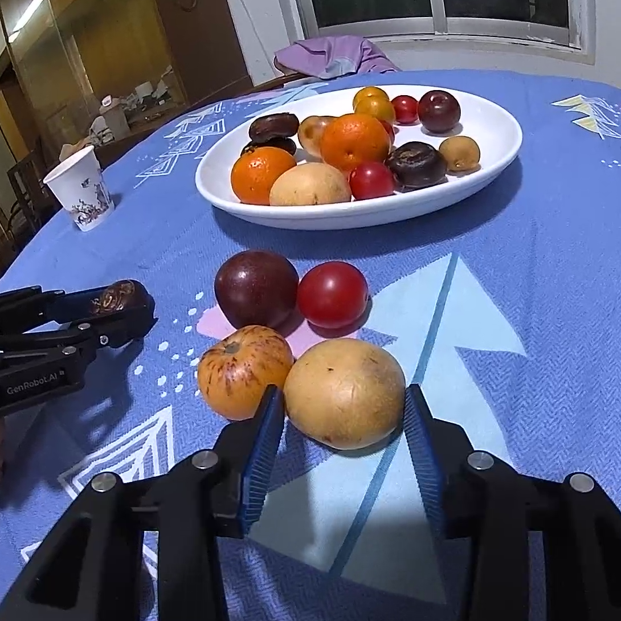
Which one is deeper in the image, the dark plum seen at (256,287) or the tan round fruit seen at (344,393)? the dark plum
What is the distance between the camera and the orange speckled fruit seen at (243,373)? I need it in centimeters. roughly 12.4 centimeters
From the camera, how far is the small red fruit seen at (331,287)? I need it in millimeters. roughly 150 millimeters
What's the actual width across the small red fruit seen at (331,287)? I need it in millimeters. roughly 31 millimeters
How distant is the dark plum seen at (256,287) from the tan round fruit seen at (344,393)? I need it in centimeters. roughly 6.5 centimeters
